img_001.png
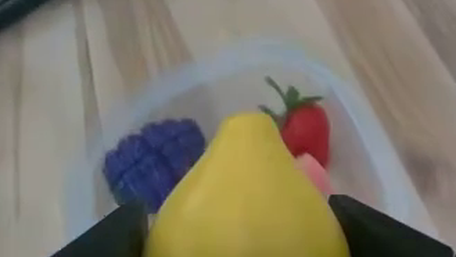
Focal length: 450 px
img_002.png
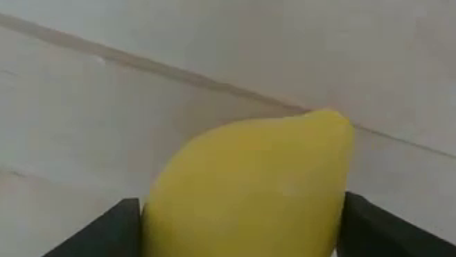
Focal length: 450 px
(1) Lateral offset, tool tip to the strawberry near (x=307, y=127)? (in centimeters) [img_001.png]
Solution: I'd say 4.6 centimetres right.
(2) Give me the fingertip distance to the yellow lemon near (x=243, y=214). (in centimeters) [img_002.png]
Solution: Something like 2.1 centimetres.
